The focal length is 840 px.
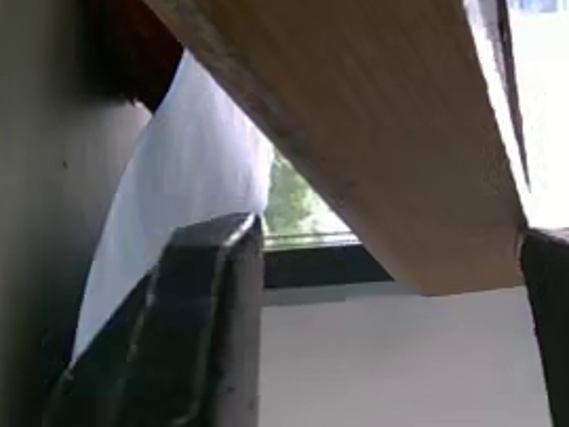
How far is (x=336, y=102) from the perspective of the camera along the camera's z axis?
0.089 meters

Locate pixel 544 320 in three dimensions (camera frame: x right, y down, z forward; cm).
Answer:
(3.6, 1.5, 11.3)

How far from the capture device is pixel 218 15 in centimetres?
8.1

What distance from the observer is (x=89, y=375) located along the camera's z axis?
7.7 centimetres

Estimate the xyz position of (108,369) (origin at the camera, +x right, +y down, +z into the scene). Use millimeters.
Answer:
(-16, 14, 76)

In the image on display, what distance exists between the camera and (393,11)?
8.0 centimetres

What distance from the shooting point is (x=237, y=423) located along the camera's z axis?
0.081m

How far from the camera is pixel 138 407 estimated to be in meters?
0.074

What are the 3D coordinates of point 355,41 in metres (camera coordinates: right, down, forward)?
(0.007, -0.017, 0.082)

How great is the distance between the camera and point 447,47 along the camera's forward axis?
0.084 metres

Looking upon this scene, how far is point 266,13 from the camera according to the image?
0.079 meters

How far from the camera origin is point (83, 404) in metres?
0.076
